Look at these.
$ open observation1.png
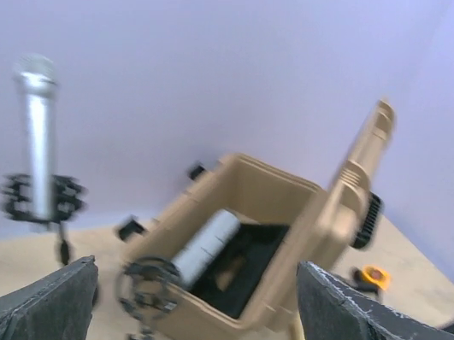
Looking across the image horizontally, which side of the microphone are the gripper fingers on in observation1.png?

right

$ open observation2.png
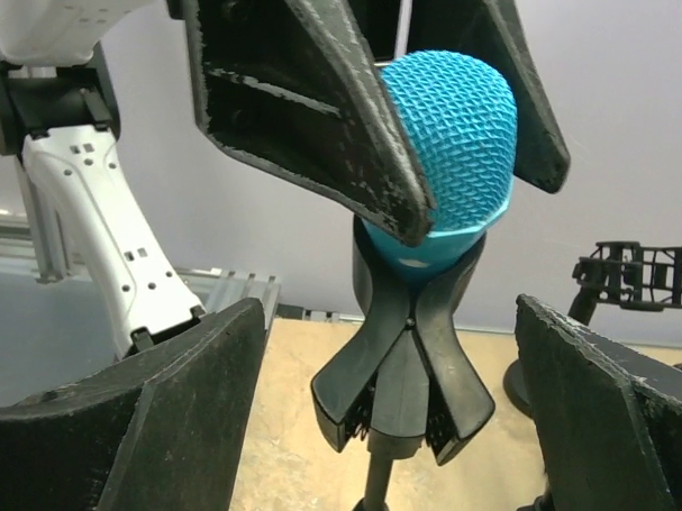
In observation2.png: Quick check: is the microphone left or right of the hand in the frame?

right

